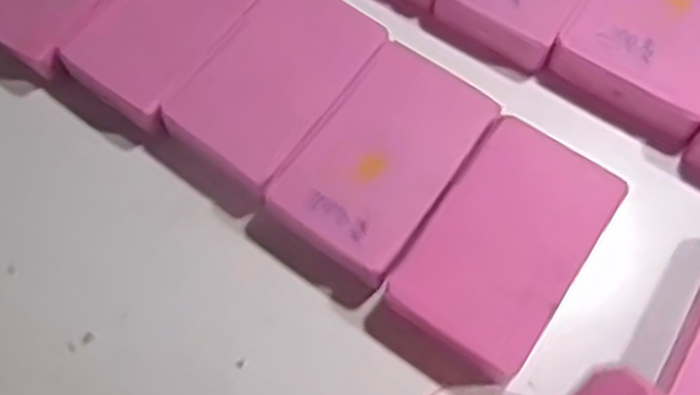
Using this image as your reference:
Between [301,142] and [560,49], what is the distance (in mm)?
92

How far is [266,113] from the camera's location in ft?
0.887

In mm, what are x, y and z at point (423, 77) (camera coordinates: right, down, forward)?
(23, -40, 275)

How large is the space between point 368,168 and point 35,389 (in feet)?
0.394

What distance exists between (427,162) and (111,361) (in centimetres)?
11.4

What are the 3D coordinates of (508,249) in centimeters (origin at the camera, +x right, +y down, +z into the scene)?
(4.6, 1.4, 25.2)

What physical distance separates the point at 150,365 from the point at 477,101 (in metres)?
0.130

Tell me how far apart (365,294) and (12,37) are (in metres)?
0.146

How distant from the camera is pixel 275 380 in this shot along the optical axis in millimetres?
257

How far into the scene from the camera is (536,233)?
25.2 cm

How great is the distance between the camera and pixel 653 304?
269 millimetres

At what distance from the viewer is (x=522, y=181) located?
258 millimetres

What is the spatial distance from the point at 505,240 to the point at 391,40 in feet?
0.254

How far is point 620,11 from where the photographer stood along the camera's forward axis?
284 mm

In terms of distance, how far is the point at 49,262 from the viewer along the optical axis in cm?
27.2

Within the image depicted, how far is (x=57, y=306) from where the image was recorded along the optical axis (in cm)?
26.5

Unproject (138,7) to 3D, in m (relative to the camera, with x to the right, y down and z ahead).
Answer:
(-0.074, -0.066, 0.285)

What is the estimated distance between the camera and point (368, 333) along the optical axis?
261 mm
